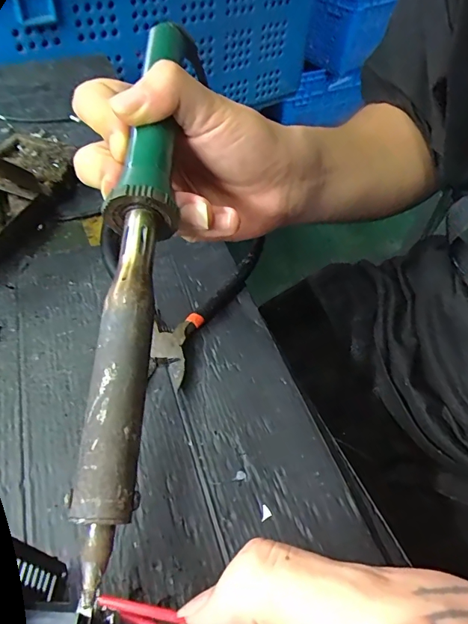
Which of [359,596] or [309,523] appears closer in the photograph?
[359,596]

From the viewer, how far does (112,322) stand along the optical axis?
15.8 centimetres

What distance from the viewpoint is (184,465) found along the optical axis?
21.1 cm

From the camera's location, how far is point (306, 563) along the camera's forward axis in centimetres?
12.0

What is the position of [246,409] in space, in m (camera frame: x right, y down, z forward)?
(0.007, 0.053, 0.232)

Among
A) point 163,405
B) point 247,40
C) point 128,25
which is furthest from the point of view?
point 247,40

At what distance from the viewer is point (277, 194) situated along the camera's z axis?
0.24 metres

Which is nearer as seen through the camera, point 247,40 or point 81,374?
point 81,374

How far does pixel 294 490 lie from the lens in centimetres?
20.5

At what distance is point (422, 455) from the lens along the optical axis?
30.7cm

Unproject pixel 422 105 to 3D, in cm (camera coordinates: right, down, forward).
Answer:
(14.5, -15.8, 32.7)

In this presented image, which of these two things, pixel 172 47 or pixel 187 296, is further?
pixel 187 296

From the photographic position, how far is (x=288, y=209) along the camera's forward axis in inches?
10.04

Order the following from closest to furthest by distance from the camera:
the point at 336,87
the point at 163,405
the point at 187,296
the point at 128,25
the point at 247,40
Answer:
the point at 163,405 < the point at 187,296 < the point at 128,25 < the point at 247,40 < the point at 336,87

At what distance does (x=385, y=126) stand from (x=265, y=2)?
1.363 ft

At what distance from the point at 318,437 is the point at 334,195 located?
0.16m

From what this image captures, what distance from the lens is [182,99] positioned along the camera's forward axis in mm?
192

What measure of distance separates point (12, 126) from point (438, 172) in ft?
1.28

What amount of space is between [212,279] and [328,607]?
0.21m

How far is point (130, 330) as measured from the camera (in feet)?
0.51

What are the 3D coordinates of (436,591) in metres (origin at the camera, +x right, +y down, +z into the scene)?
(0.053, 0.074, 0.112)

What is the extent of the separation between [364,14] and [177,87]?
5.456 ft

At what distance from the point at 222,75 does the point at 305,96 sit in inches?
40.86
